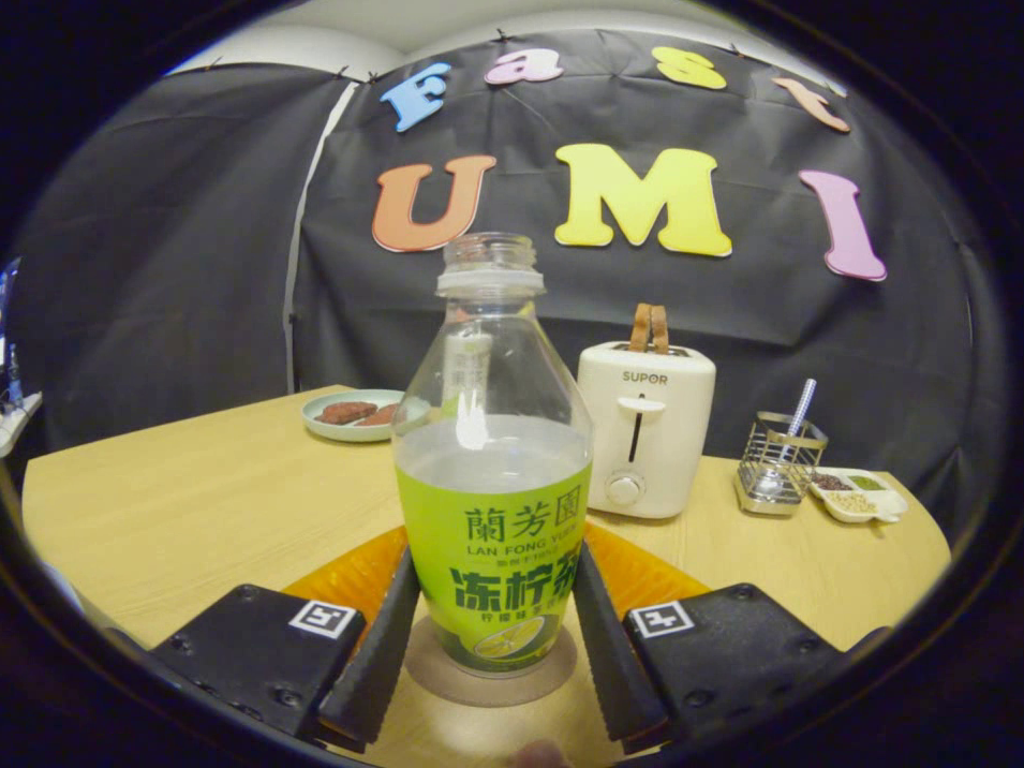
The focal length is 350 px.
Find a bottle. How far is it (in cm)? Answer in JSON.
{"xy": [488, 423], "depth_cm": 9.2}
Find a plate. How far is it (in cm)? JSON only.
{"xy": [350, 433], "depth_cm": 45.8}
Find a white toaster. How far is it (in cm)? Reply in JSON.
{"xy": [646, 388], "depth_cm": 27.3}
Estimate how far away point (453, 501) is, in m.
0.089
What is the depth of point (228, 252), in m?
0.641
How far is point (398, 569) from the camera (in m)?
0.101
